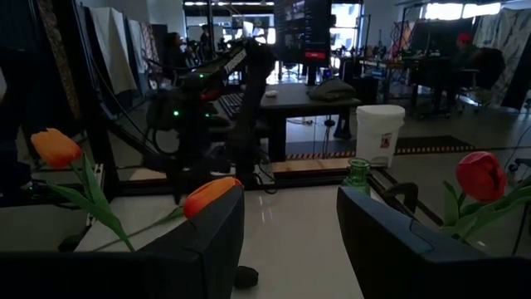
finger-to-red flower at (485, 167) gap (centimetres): 18.2
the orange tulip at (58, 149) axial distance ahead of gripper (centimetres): 17.5
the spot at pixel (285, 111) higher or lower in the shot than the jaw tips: higher
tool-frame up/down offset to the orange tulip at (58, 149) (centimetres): 4.6 down
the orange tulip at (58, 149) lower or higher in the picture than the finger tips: higher
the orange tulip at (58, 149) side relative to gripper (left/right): left
